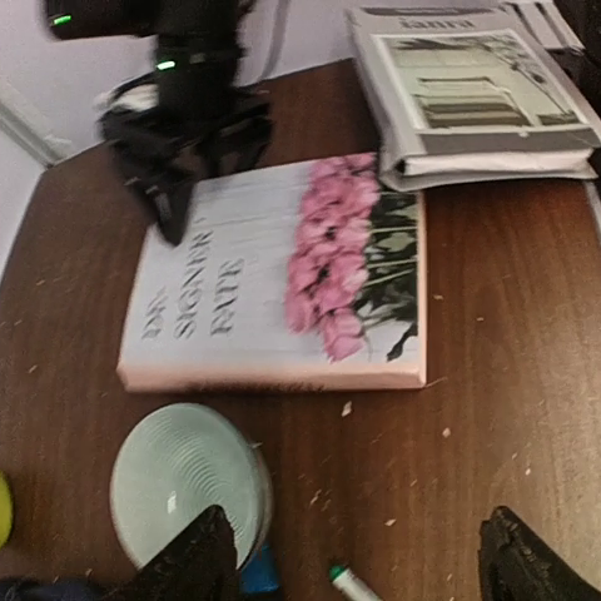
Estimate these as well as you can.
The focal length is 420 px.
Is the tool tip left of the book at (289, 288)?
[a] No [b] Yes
[a] No
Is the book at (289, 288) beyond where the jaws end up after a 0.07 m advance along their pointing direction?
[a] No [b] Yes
[b] Yes
